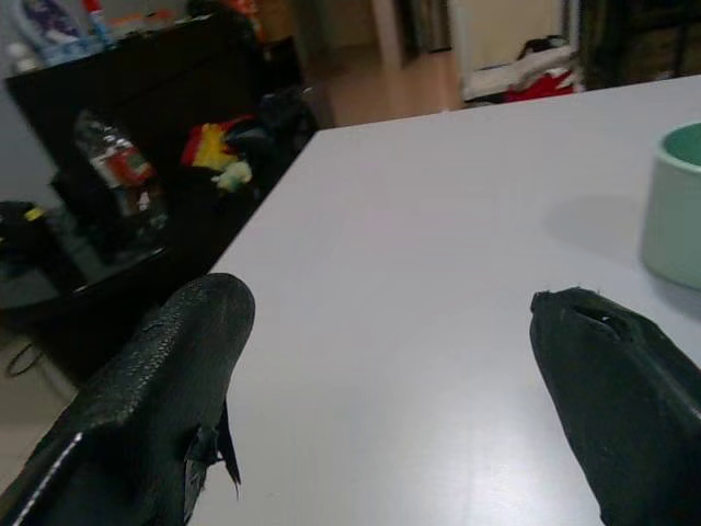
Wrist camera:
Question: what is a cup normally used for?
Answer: It's used for holding drinks.

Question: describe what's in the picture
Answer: Two dark, worn gripper fingers reach over a glossy white table with a pale green cup at the right edge, and there's a blurry, cluttered room behind.

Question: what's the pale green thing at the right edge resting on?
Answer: the white table

Question: What depth would a depth sensor at the camera report for point (606, 259)? Measure in m. Use a full sentence.
Answer: Point (606, 259) is at a depth of 0.303 m.

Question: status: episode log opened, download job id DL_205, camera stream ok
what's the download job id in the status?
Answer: DL_205

